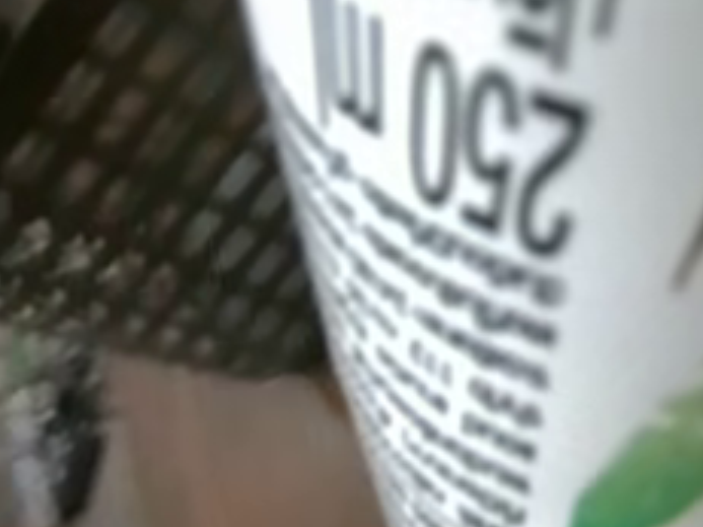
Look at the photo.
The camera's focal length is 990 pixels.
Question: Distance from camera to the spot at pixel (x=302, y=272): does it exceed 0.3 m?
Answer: yep

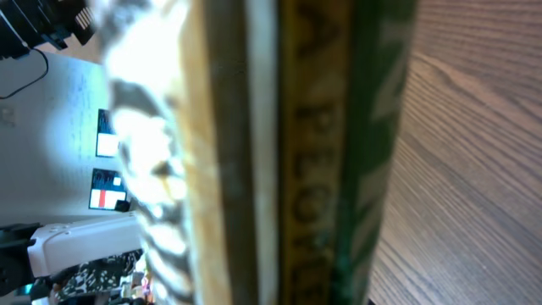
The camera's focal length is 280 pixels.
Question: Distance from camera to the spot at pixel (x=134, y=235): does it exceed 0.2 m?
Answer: yep

